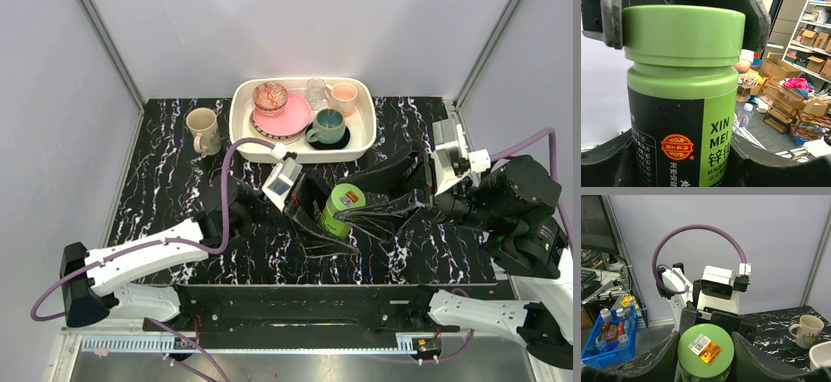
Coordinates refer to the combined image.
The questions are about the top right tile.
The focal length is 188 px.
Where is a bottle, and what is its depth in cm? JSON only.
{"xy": [683, 117], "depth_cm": 7.0}
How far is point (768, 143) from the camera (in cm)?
214.2
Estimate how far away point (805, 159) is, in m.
0.782
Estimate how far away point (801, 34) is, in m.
3.527
